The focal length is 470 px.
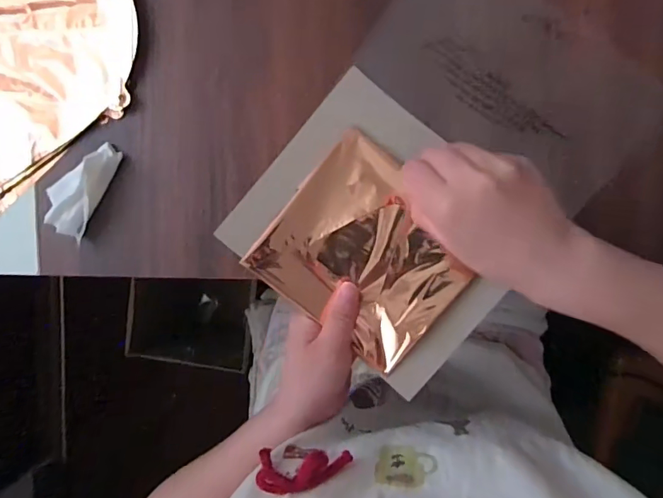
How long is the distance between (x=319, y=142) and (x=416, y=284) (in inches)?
5.05

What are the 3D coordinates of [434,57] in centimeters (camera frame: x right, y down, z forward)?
(7.6, -14.2, 35.2)

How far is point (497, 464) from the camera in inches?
11.71

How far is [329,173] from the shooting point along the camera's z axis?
34.8 centimetres

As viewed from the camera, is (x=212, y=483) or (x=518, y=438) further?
(x=212, y=483)

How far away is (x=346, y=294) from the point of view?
13.48 inches

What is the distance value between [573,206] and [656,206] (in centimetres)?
5.7

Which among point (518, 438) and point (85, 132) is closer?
point (518, 438)

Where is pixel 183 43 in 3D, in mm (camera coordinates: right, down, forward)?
(-115, -159, 356)

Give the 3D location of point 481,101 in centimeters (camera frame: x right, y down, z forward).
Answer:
(10.9, -10.7, 34.7)

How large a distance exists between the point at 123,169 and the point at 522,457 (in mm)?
357

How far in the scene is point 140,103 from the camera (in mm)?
366

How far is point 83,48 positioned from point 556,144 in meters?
0.368

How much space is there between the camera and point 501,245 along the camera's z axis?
0.904 feet

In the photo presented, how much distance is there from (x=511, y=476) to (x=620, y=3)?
32.6 cm

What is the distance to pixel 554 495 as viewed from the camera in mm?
272

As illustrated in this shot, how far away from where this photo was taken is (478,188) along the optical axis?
26.7 centimetres

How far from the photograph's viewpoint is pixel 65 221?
14.28 inches

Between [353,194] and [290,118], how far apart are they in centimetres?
7.9

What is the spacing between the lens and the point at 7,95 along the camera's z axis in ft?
1.222
